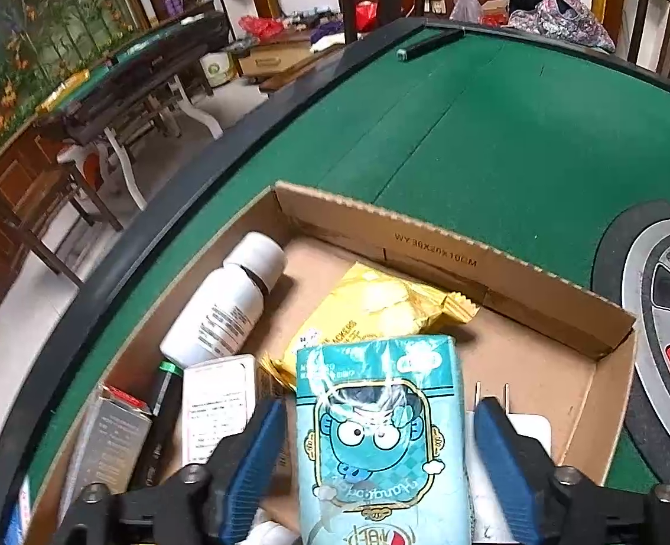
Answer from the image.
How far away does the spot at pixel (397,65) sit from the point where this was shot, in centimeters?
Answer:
The spot at pixel (397,65) sits about 38.0cm away.
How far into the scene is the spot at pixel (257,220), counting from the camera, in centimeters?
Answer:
About 20.6cm.
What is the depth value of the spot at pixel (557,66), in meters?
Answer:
Maybe 0.338m.
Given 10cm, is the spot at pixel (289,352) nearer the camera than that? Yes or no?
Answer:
no
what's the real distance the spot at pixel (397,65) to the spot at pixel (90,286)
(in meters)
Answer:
Estimated: 0.396m.
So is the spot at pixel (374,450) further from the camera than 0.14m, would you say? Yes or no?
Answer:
no
